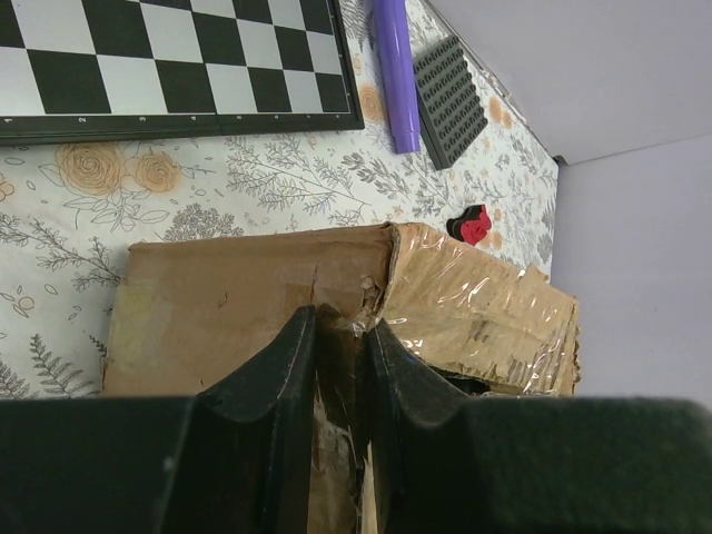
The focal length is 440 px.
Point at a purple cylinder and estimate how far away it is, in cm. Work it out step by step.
Pixel: (394, 80)
Edge pixels: (383, 77), (413, 73)
Apparent span = √((413 − 383)² + (77 − 73)²) = 30 px
Actual span ≈ 3.2 cm
Distance = focal length × actual span / apparent span = 440 × 3.2 / 30 = 46.9 cm
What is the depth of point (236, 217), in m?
0.344
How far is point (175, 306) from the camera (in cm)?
21.1
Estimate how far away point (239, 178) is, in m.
0.348
